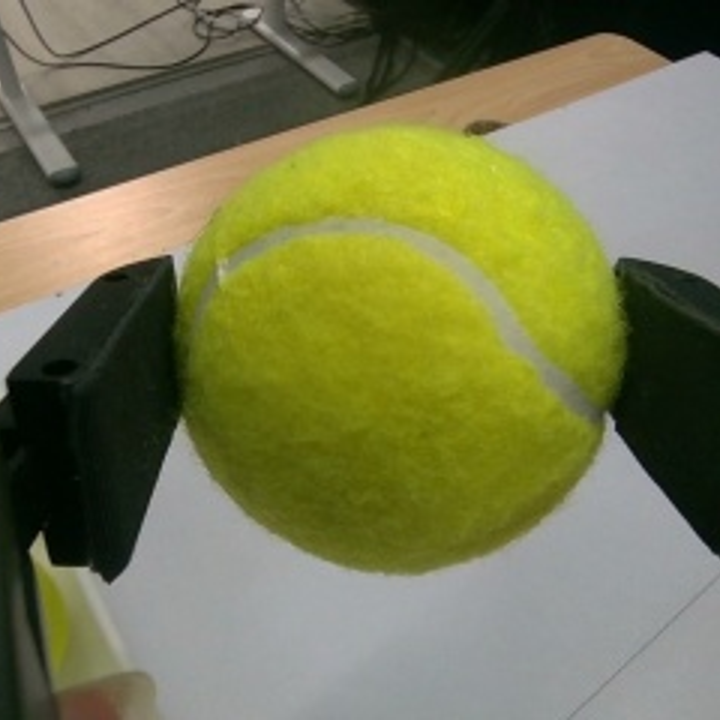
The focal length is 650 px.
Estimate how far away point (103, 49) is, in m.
1.948
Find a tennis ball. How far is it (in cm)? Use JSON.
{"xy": [400, 328], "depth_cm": 8.5}
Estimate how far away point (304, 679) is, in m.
0.239
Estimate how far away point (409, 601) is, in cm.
26.0
